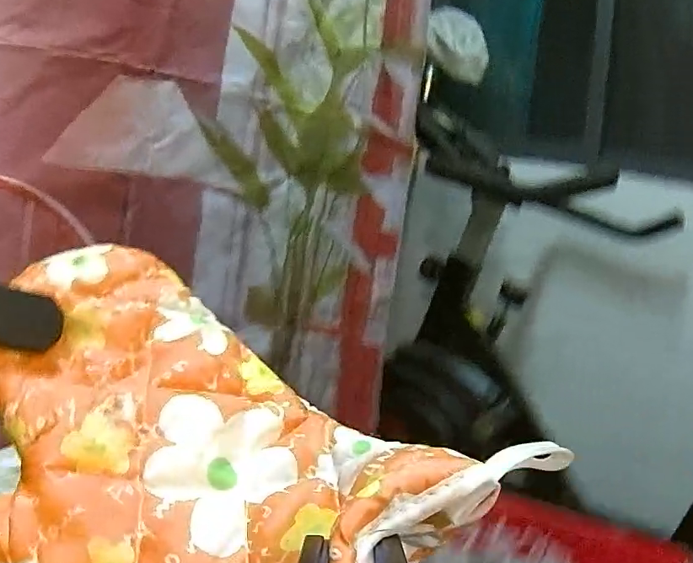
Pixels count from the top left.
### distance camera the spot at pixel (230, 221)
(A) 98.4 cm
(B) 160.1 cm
A

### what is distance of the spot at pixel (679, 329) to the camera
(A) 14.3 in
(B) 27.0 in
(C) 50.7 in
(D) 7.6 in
C

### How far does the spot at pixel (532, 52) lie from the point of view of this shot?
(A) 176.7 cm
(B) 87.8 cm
A

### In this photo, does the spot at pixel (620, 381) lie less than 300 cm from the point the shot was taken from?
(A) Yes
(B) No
A

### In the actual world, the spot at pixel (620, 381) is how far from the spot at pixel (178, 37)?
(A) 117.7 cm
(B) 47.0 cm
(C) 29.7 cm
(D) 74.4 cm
A

